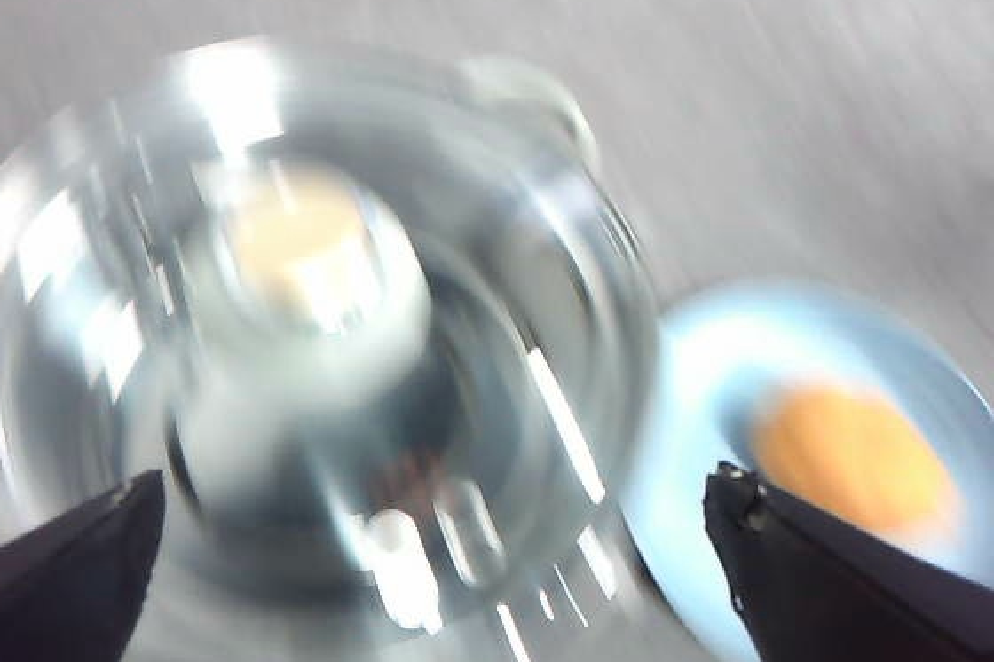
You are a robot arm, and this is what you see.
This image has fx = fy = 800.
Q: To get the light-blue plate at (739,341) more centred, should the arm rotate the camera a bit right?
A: Yes
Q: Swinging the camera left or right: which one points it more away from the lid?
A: Right
